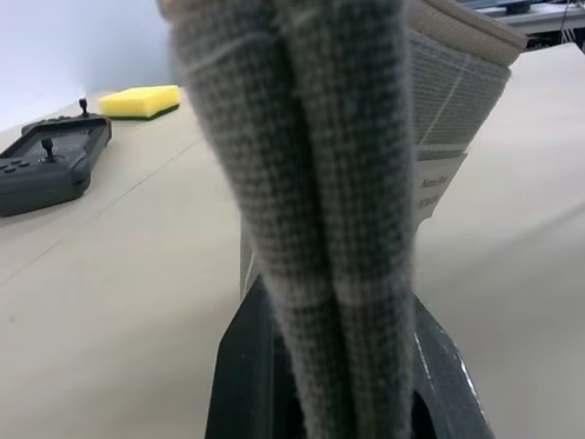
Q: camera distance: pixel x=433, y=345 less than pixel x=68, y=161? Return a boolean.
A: True
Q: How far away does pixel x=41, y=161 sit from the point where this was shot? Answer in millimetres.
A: Approx. 385 mm
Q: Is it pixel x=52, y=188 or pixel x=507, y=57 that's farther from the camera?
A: Pixel x=52, y=188
